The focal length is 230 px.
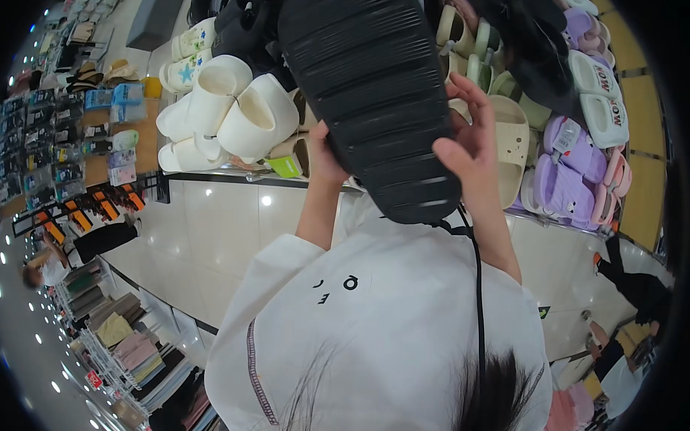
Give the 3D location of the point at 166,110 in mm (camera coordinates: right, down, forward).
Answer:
(-474, -291, 433)

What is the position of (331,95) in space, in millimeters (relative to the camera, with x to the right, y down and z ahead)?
(-9, -92, 161)

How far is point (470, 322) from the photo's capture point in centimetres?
17.4

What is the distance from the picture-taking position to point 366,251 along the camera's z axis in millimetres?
254

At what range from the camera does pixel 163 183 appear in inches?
61.46

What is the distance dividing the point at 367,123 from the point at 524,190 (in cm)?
47.7

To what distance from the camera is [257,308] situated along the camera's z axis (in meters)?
0.196

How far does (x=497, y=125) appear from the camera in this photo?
323mm

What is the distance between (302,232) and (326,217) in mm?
42

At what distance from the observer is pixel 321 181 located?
1.078 ft

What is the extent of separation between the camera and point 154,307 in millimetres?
2022

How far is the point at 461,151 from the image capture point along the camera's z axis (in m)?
0.152

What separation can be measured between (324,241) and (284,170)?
0.689 ft

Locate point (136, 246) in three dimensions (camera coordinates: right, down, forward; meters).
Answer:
(-2.639, 0.379, 2.011)

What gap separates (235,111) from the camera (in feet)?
1.071
